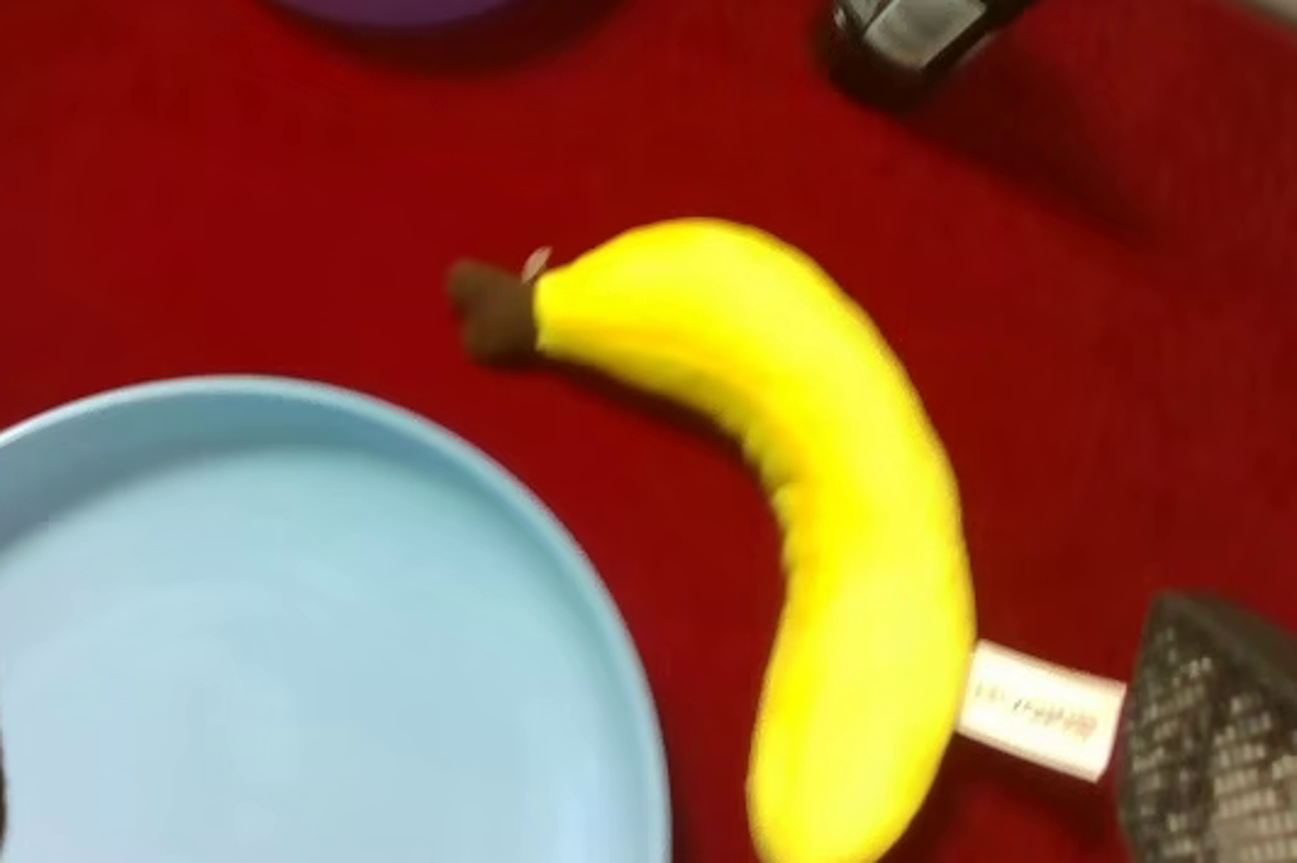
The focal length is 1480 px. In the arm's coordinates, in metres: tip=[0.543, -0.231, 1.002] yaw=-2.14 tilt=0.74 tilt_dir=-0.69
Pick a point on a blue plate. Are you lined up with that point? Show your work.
Blue plate: pixel (313, 669)
Going straight down, the gripper lands at: (378, 799)
Gap right in the image ~ -0.017 m
Gap up in the image ~ 0.031 m
Image right, in the arm's axes = (cos(yaw), sin(yaw)) = (cos(-2.14), sin(-2.14)) = (-0.539, -0.842)
Image up, in the arm's axes = (-sin(yaw), cos(yaw)) = (0.842, -0.539)
Move = gap right * image right + gap up * image up = -0.017 * (-0.539, -0.842) + 0.031 * (0.842, -0.539) = (0.035, -0.002) m
Goal = tip + move = (0.543, -0.231) + (0.035, -0.002) = (0.578, -0.233) m
Distance to move = sqrt(0.035**2 + (-0.002)**2) = 0.035 m
Lined up (within 0.02 m)? 0.035 >= 0.02, so no
